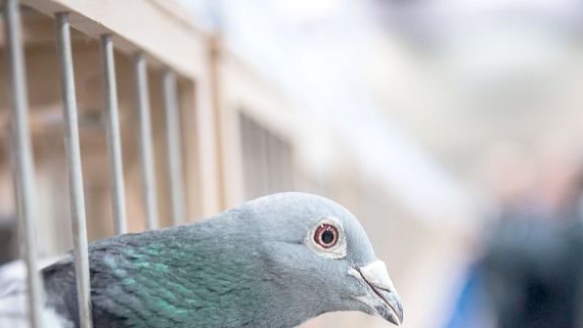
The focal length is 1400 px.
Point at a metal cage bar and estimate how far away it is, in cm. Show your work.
Location: (114, 134)
Opposite edges: (105, 34), (120, 232)
Size in the image = √((120 - 105)² + (232 - 34)²) = 199 px
Actual size ≈ 5.8 cm
Distance = focal length · actual size / size in the image = 1400 · 5.8 / 199 = 40.8 cm
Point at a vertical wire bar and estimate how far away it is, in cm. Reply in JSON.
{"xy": [83, 286], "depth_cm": 39.4}
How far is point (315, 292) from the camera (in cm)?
39.6
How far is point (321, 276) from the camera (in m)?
0.395
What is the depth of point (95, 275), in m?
0.404
